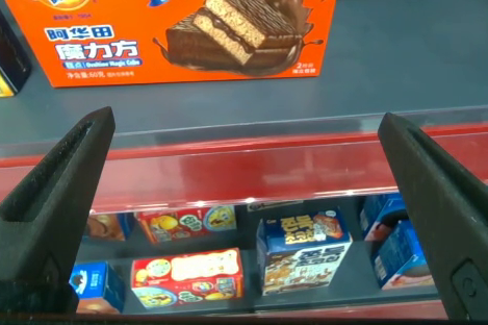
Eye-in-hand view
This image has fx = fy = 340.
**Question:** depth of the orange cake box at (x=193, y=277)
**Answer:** about 42.3 cm

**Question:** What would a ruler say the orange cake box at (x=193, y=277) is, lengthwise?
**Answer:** about 14.0 cm

